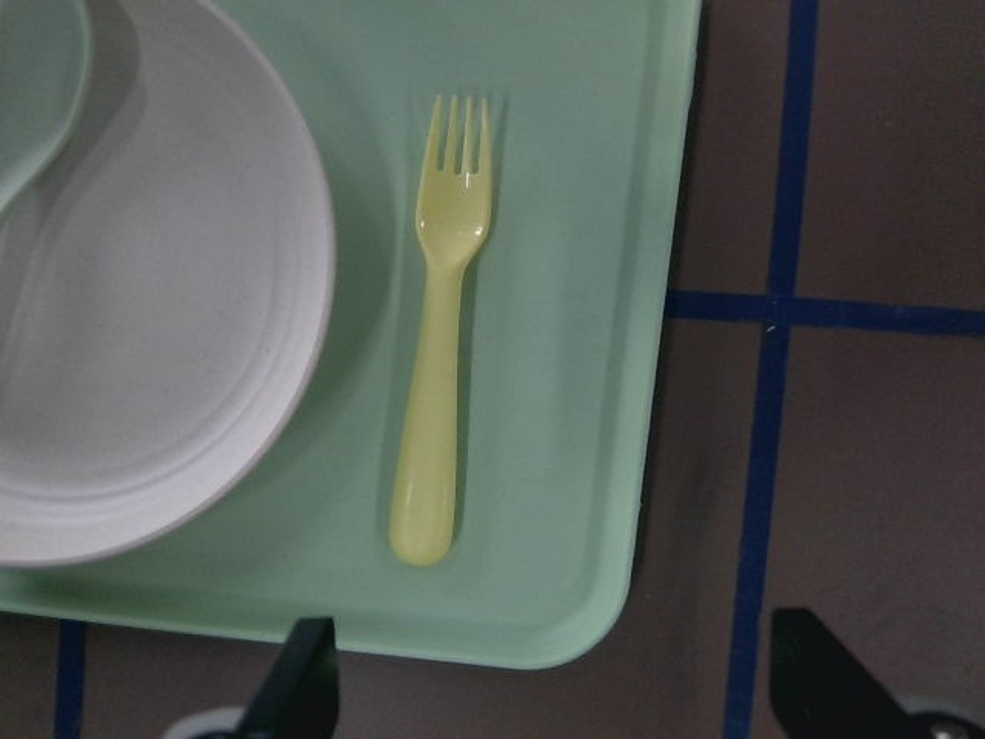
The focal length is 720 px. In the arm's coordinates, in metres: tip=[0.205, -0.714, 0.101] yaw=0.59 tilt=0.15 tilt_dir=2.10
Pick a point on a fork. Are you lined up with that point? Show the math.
Fork: pixel (456, 183)
Where the gripper would land: (530, 545)
Offset right in the image ≈ -0.023 m
Offset up in the image ≈ 0.126 m
Image right, in the arm's axes = (cos(yaw), sin(yaw)) = (cos(0.59), sin(0.59)) = (0.831, 0.556)
Image up, in the arm's axes = (-sin(yaw), cos(yaw)) = (-0.556, 0.831)
Move = offset right × image right + offset up × image up = -0.023 × (0.831, 0.556) + 0.126 × (-0.556, 0.831) = (-0.089, 0.092) m
Target = tip + move = (0.205, -0.714) + (-0.089, 0.092) = (0.116, -0.622) m
Length of the move = √((-0.089)² + 0.092²) = 0.128 m
Lined up (within 0.02 m)? 0.128 ≥ 0.02, so no
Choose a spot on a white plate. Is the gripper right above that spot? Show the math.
White plate: pixel (170, 253)
Where the gripper would land: (530, 545)
Offset right in the image ≈ -0.122 m
Offset up in the image ≈ 0.104 m
Image right, in the arm's axes = (cos(yaw), sin(yaw)) = (cos(0.59), sin(0.59)) = (0.831, 0.556)
Image up, in the arm's axes = (-sin(yaw), cos(yaw)) = (-0.556, 0.831)
Move = offset right × image right + offset up × image up = -0.122 × (0.831, 0.556) + 0.104 × (-0.556, 0.831) = (-0.159, 0.019) m
Target = tip + move = (0.205, -0.714) + (-0.159, 0.019) = (0.046, -0.695) m
Length of the move = √((-0.159)² + 0.019²) = 0.160 m
Lined up (within 0.02 m)? 0.160 ≥ 0.02, so no
